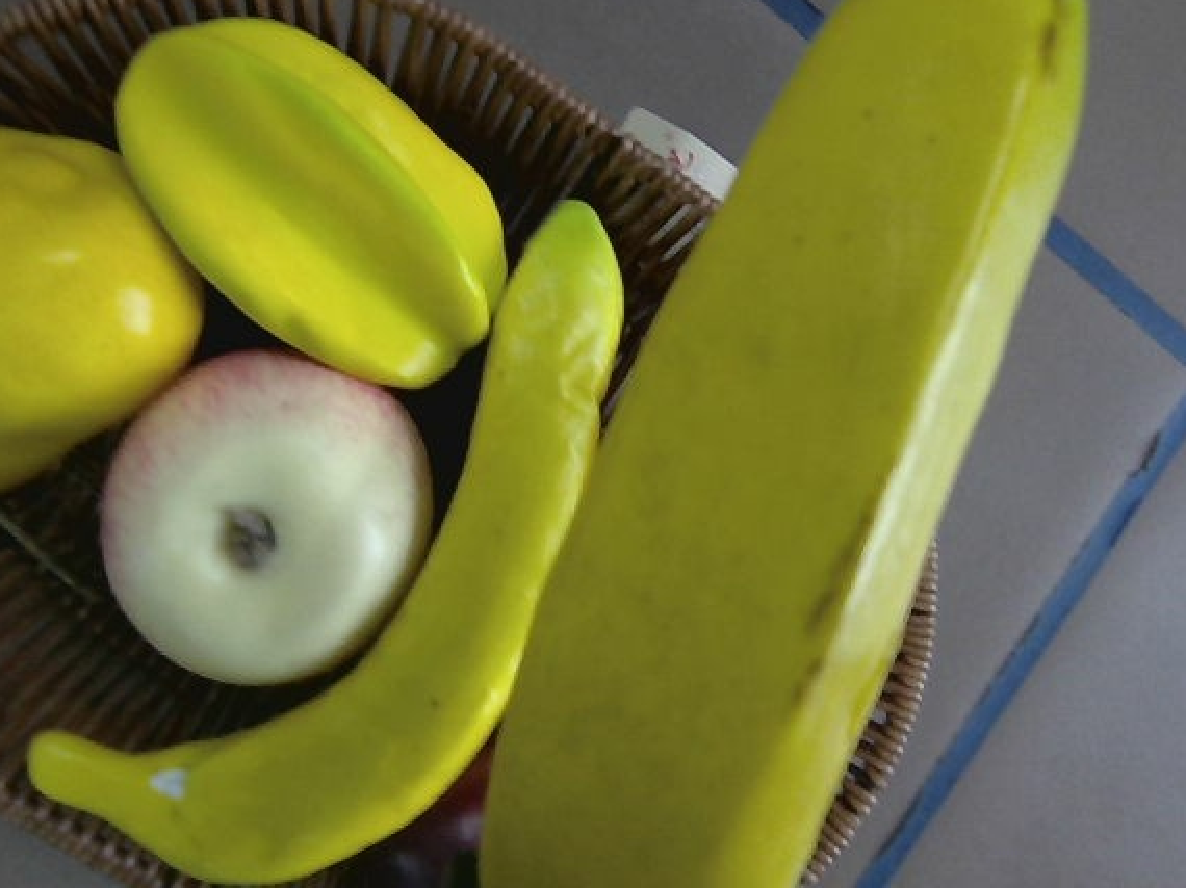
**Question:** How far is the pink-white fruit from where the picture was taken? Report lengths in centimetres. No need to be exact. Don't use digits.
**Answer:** Twenty-one centimetres

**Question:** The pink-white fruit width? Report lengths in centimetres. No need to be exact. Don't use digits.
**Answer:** Seven centimetres

